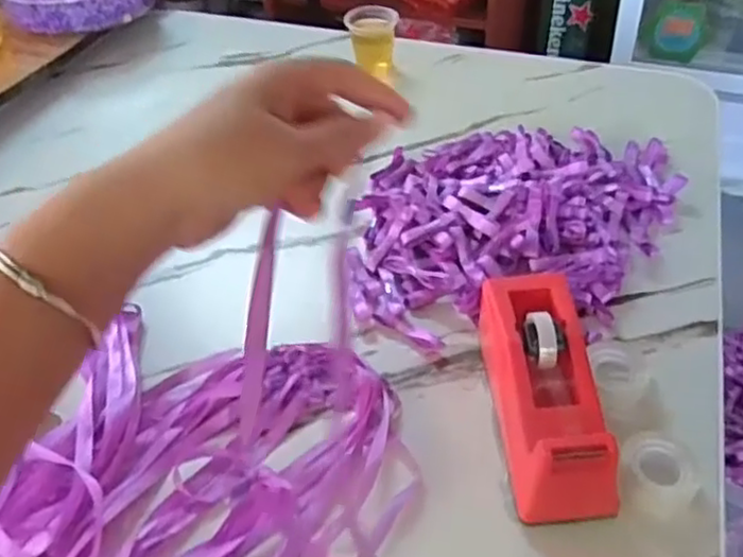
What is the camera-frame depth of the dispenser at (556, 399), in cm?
44.8
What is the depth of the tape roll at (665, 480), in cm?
42.7
